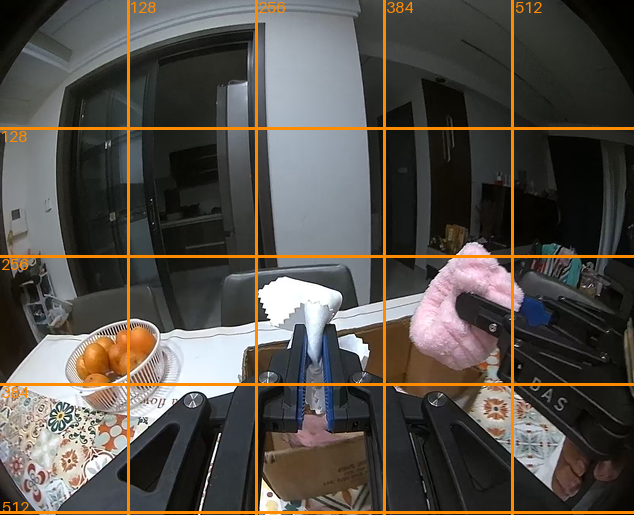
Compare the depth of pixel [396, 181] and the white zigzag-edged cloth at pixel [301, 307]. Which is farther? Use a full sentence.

Given pixel [396, 181] and the white zigzag-edged cloth at pixel [301, 307], the farther one from the lens is pixel [396, 181].

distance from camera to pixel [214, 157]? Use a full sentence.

In camera coordinates, pixel [214, 157] has a depth of 288.4 centimetres.

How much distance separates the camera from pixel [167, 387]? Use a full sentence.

Relative to the camera, pixel [167, 387] sits at a depth of 36.8 centimetres.

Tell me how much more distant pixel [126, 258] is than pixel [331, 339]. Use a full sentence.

The camera's distance to pixel [126, 258] is greater than its distance to pixel [331, 339] by 117.8 centimetres.

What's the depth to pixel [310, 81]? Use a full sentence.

As far as I can tell, pixel [310, 81] is 109.5 centimetres from the camera.

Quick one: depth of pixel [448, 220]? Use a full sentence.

Pixel [448, 220] is at a depth of 239.7 centimetres.

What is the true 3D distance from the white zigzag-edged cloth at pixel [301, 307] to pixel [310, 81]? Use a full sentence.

Pixel [310, 81] lies at a distance from the white zigzag-edged cloth at pixel [301, 307] of about 146.2 centimetres.

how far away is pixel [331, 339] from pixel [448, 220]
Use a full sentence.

The segment joining pixel [448, 220] and pixel [331, 339] has a length of 280.1 centimetres.

